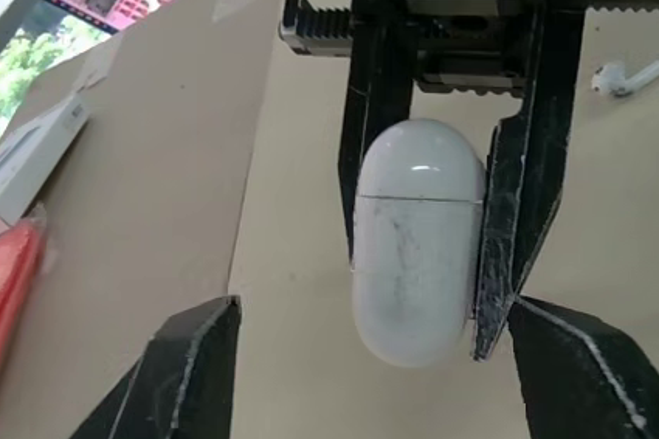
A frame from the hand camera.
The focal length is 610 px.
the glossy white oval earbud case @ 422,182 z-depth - 4.5 inches
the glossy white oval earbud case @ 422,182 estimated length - 1.9 inches
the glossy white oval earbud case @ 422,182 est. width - 1.0 inches
